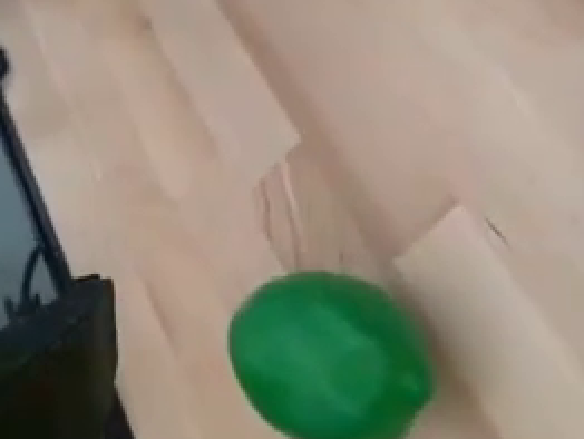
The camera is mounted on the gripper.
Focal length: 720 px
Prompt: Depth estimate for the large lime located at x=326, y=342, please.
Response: It's roughly 10.5 in from the lens.

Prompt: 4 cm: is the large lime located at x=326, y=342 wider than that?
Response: yes

